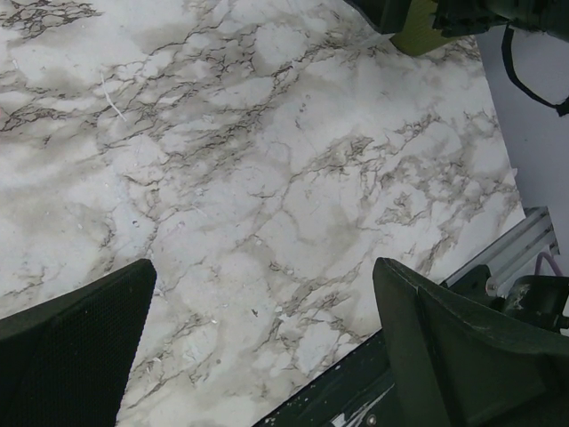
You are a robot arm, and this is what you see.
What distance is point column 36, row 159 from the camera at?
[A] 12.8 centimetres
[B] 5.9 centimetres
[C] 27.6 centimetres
C
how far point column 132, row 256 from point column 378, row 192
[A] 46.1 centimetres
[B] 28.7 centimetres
B
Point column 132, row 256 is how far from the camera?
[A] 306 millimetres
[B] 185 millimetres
A
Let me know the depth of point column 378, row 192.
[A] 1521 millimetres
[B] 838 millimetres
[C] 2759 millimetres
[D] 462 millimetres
D
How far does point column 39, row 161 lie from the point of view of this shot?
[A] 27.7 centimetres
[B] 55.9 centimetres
A
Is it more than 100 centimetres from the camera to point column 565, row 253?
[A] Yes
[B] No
B
